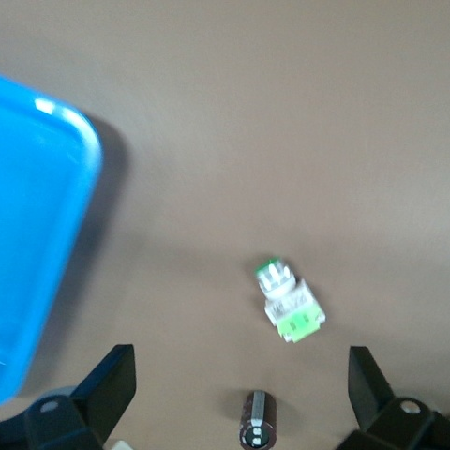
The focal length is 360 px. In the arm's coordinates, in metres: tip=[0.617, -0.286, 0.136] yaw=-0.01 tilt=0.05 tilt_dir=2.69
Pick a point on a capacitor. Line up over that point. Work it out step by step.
Capacitor: at (255, 420)
Where the gripper would land: (260, 291)
Gap right in the picture ≈ -0.003 m
Gap up in the picture ≈ -0.091 m
Picture right, in the arm's axes = (cos(yaw), sin(yaw)) = (cos(-0.01), sin(-0.01)) = (1.000, -0.010)
Picture up, in the arm's axes = (-sin(yaw), cos(yaw)) = (0.010, 1.000)
Move = gap right * picture right + gap up * picture up = -0.003 * (1.000, -0.010) + (-0.091) * (0.010, 1.000) = (-0.004, -0.091) m
New position = tip + move = (0.617, -0.286) + (-0.004, -0.091) = (0.613, -0.377) m
Distance to move = sqrt((-0.004)^2 + (-0.091)^2) = 0.091 m
Lined up already (within 0.02 m)? 0.091 >= 0.02, so no
